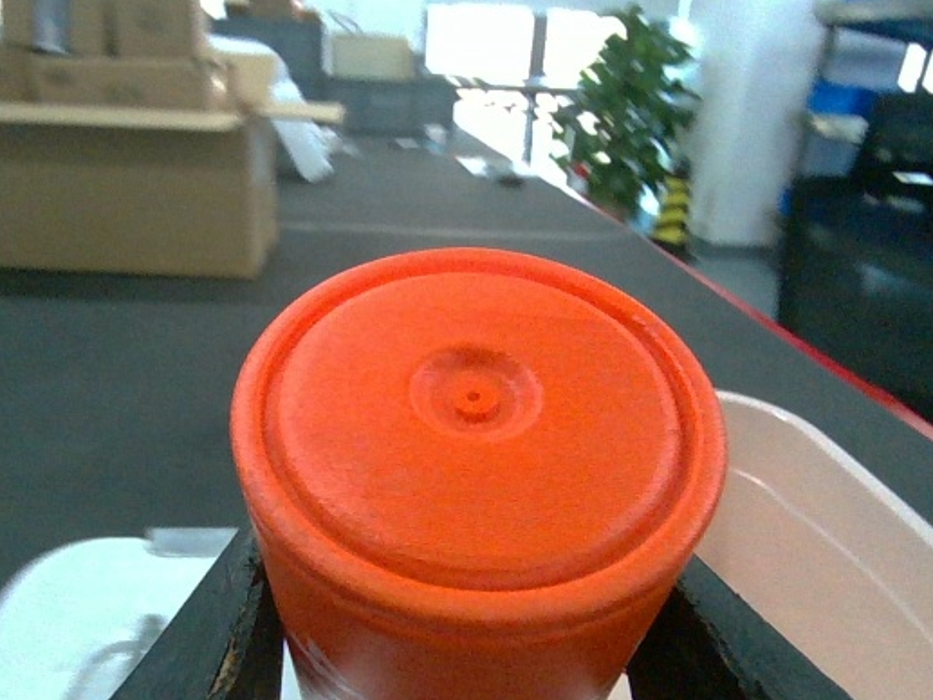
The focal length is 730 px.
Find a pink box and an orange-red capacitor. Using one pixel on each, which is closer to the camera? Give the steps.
Pink box: at (843, 563), depth ~ 37.4 cm
Orange-red capacitor: at (479, 451), depth ~ 6.6 cm
Compare the depths: 6.6 < 37.4
Closer to the camera: orange-red capacitor
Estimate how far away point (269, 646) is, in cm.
7.9
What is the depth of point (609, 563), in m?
0.062
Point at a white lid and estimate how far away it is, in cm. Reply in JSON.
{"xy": [29, 652], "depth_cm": 44.0}
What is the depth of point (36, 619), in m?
0.464
